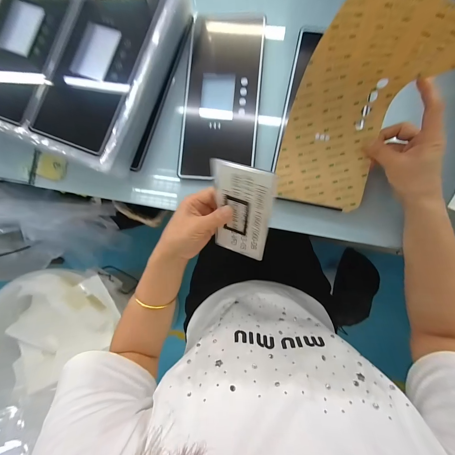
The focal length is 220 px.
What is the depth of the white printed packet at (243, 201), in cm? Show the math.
Opposite edges: (244, 165), (244, 255)
Physical size: about 12.2 cm
Apparent size = 255 - 165 = 90 px
Distance = focal length * physical size / apparent size = 220 * 12.2 / 90 = 29.8 cm
